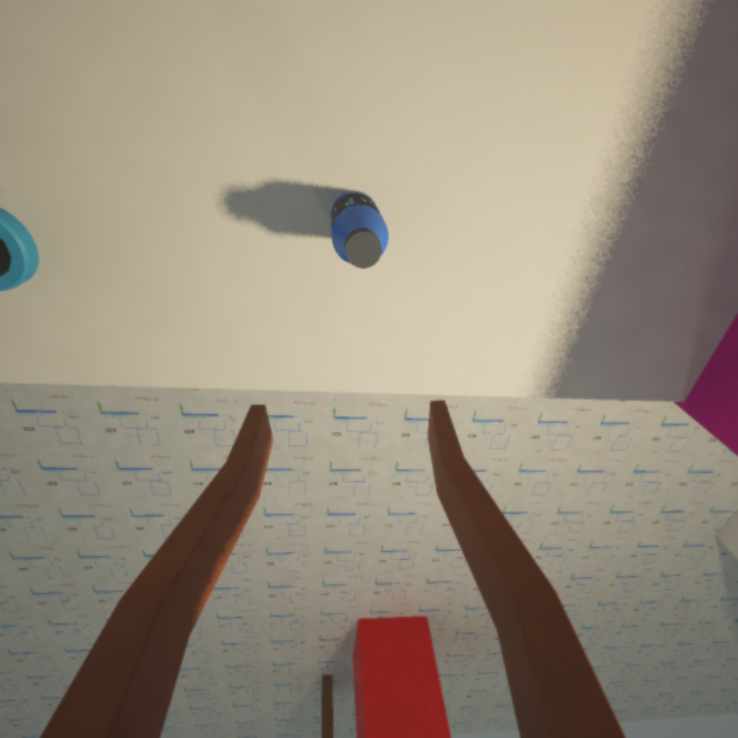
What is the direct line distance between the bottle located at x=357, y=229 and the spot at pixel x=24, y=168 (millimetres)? ~339 mm
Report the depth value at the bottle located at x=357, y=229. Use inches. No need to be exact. ~13 in
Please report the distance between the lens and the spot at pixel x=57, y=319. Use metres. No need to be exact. ~0.48 m
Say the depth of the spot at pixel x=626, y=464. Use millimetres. ~2005 mm
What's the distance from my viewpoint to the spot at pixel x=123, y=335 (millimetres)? ~498 mm
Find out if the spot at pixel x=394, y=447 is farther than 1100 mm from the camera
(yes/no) yes
